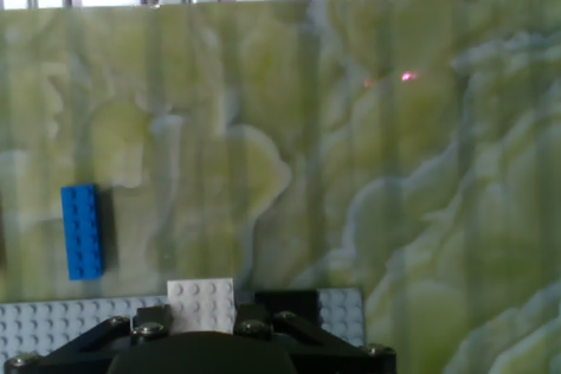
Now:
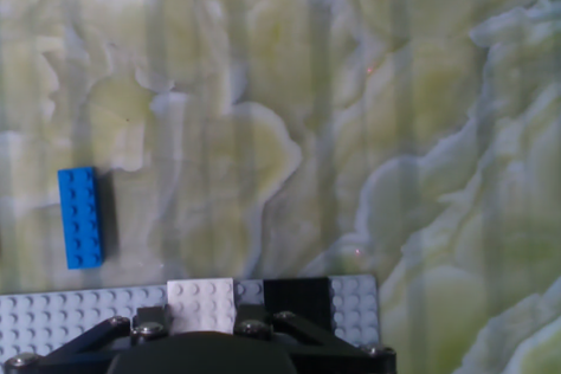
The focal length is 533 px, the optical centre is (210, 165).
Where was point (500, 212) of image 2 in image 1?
[479, 231]
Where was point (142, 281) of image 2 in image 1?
[140, 291]
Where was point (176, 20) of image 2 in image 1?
[174, 47]
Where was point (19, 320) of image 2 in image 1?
[23, 327]
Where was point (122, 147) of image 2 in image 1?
[122, 166]
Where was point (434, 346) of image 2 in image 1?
[416, 357]
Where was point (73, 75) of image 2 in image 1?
[77, 97]
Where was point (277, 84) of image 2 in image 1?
[269, 108]
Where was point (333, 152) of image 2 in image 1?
[321, 172]
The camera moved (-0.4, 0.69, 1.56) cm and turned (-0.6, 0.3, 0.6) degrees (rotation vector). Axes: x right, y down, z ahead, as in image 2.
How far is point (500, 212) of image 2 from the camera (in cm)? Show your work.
Match in image 1: (479, 231)
Lens distortion: small
Corrected for the turn = (479, 231) rotated by (0.6, -0.3, -0.6) degrees = (476, 222)
Parallax in x = 476 - 500 = -24 px
Pixels from centre = 476 - 210 = 266 px
Depth = (focal length * move right - pixels from centre * move ahead) / parallax = (533 * (-0.4) - 266 * 1.56) / (-24) = (-213.2 - 414.96) / (-24) = -628.16 / (-24) = 26.2 cm
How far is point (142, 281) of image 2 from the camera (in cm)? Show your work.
Match in image 1: (140, 291)
Lens distortion: small
Corrected for the turn = (140, 291) rotated by (0.6, -0.3, -0.6) degrees = (139, 286)
Parallax in y = 286 - 281 = 5 px, too small to triangulate
Depth ~ 26.4 cm
